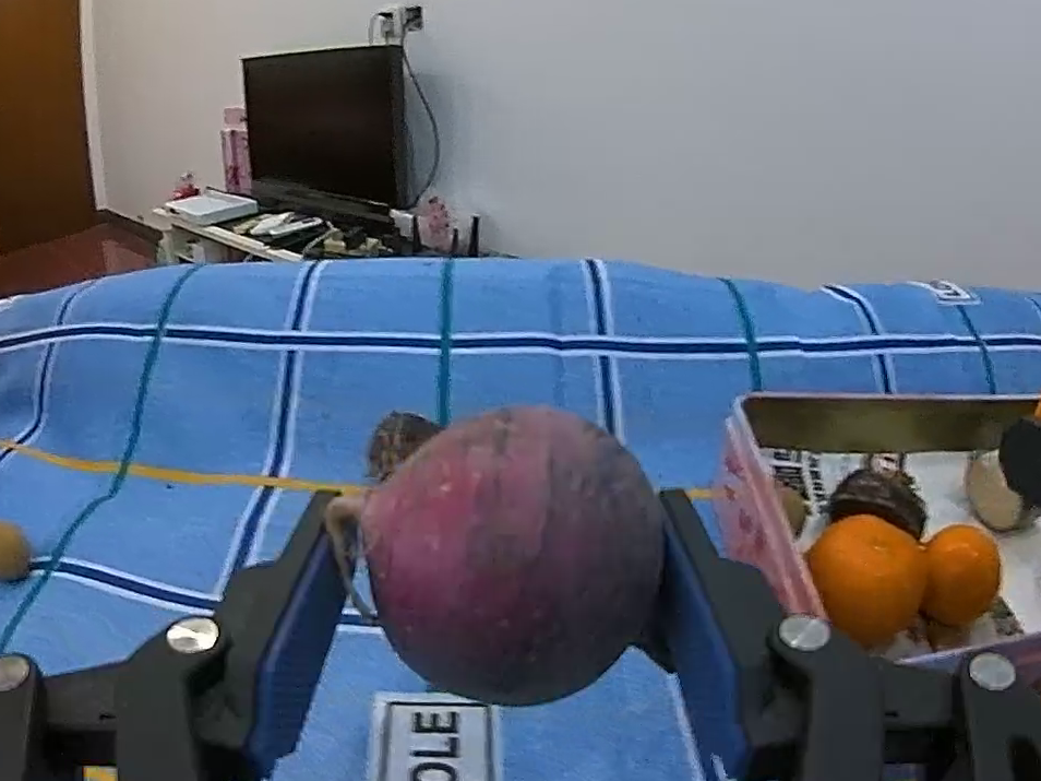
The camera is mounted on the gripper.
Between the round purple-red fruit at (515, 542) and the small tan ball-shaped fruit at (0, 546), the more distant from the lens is the small tan ball-shaped fruit.
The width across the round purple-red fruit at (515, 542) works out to 47 millimeters.
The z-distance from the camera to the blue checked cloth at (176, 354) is 322 millimeters.
